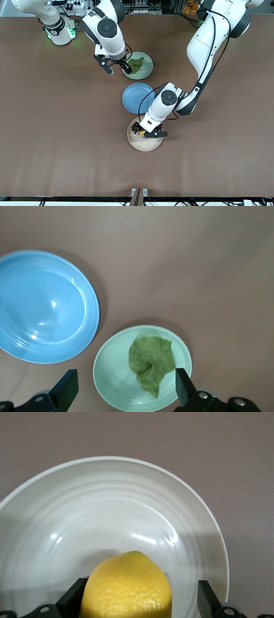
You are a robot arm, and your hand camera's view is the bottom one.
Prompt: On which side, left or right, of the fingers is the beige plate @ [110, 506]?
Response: left

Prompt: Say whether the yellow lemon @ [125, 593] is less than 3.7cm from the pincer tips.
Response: no

